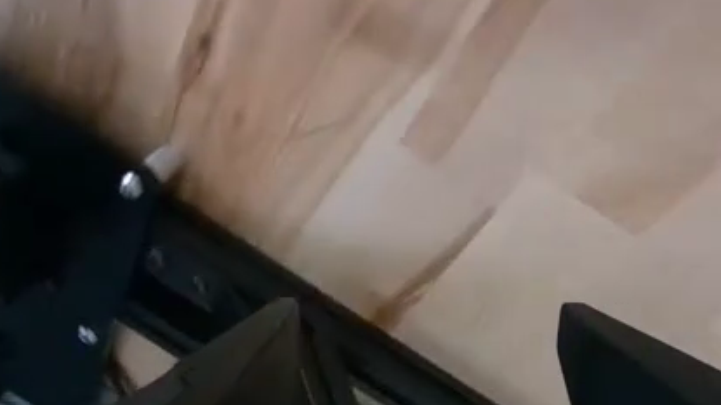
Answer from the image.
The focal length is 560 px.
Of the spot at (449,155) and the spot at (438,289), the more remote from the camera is the spot at (438,289).
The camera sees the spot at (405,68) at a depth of 0.190m.
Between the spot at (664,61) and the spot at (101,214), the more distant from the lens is the spot at (101,214).
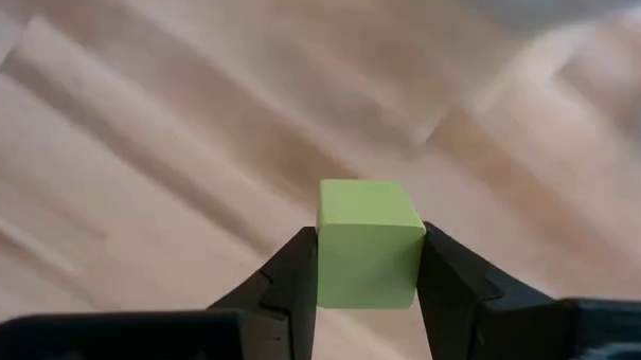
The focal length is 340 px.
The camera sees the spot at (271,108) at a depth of 0.233m.
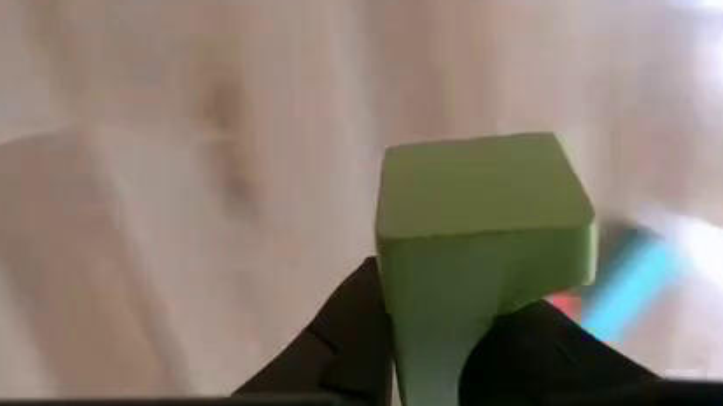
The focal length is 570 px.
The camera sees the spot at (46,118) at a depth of 0.176m.
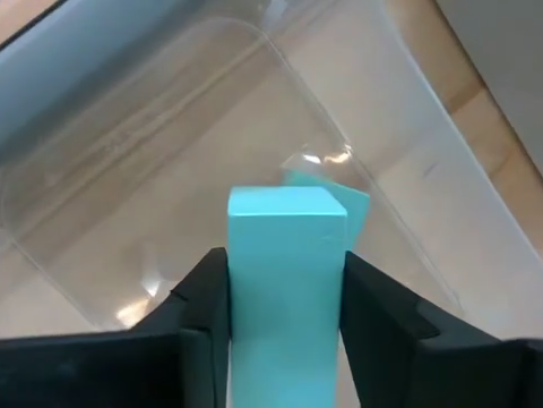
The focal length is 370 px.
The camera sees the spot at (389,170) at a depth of 0.151m.
